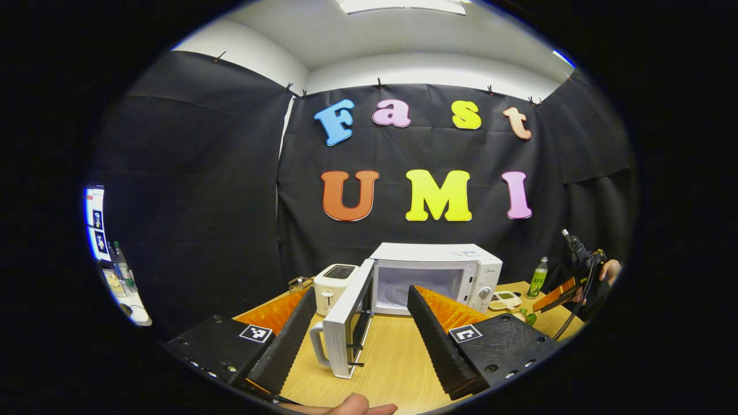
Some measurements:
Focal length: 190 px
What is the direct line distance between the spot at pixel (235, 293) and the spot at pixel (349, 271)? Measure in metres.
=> 0.642 m
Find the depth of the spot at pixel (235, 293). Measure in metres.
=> 0.654 m
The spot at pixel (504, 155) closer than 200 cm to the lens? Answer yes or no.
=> Yes
